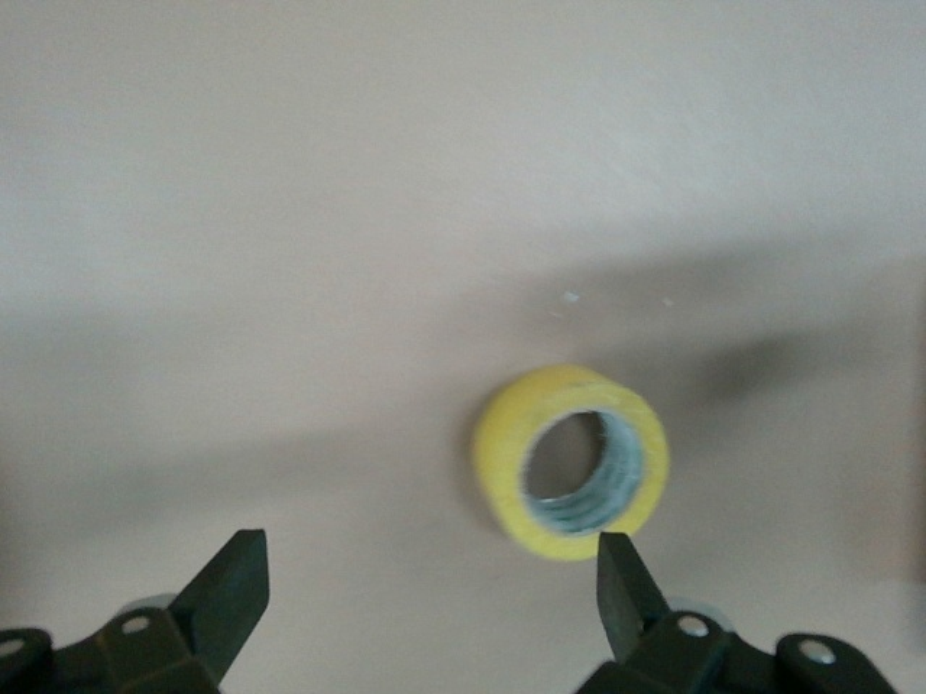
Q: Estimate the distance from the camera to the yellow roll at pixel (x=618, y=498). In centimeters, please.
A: Roughly 34.6 cm
